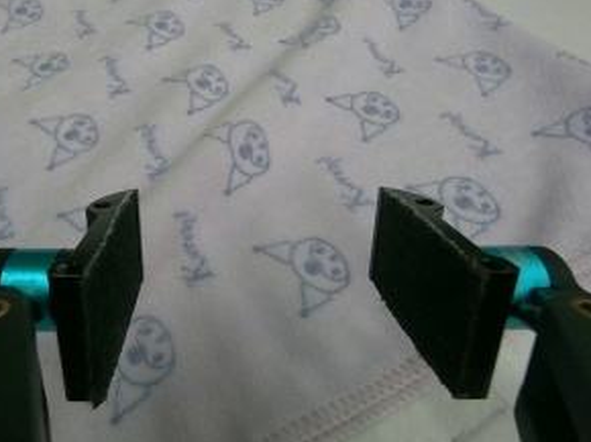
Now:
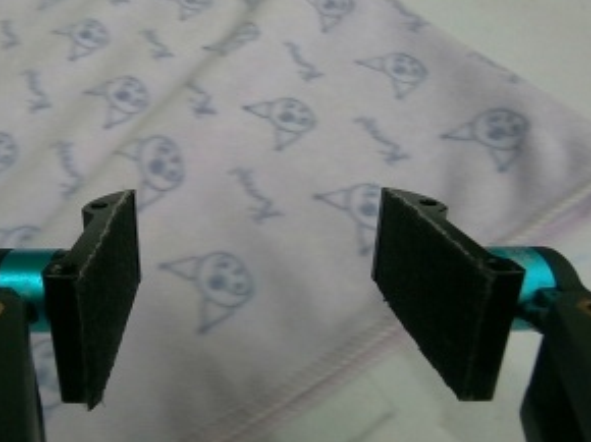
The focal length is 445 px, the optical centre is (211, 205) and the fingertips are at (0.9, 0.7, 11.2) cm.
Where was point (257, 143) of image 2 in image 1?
[343, 134]
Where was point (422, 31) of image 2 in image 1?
[504, 31]
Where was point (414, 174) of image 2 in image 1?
[509, 169]
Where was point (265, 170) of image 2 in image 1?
[354, 159]
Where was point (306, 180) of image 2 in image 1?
[396, 171]
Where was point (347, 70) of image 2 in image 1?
[428, 67]
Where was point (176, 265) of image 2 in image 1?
[270, 249]
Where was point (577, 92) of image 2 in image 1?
out of view
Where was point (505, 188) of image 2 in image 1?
out of view
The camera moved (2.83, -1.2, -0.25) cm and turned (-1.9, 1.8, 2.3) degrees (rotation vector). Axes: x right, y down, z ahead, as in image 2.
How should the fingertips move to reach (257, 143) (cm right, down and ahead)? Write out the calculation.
In image 1: (343, 134)
Lens distortion: small
Corrected for the turn = (343, 134) rotated by (1.9, -1.8, -2.3) degrees = (325, 115)
Disparity in x = 325 - 257 = 68 px
Pixels from centre = 325 - 211 = 114 px
Depth = (focal length * move right - pixels from centre * move ahead) / disparity = (445 * 2.83 - 114 * (-0.25)) / 68 = (1259.35 - (-28.5)) / 68 = 1287.85 / 68 = 18.9 cm
Right of the camera = (x - centre x) * depth / focal length = (257 - 211) * 18.9 / 445 = 2.0 cm
Down from the camera = (y - centre y) * depth / focal length = (143 - 205) * 18.9 / 445 = -2.6 cm
From the fingertips = (right, down, depth) - fingertips = (2.0, -2.6, 18.9) - (0.9, 0.7, 11.2) = (1.1, -3.3, 7.7) cm
Between the fingers? no
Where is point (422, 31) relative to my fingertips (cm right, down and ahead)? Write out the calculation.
In image 1: (504, 31)
Lens distortion: small
Corrected for the turn = (504, 31) rotated by (1.9, -1.8, -2.3) degrees = (481, 6)
Disparity in x = 481 - 422 = 59 px
Pixels from centre = 481 - 211 = 270 px
Depth = (focal length * move right - pixels from centre * move ahead) / disparity = (445 * 2.83 - 270 * (-0.25)) / 59 = (1259.35 - (-67.5)) / 59 = 1326.85 / 59 = 22.5 cm
Right of the camera: about 10.8 cm
Down from the camera: about -8.9 cm
From the fingertips = (right, down, depth) - fingertips = (10.8, -8.9, 22.5) - (0.9, 0.7, 11.2) = (9.9, -9.6, 11.3) cm
Between the fingers? no
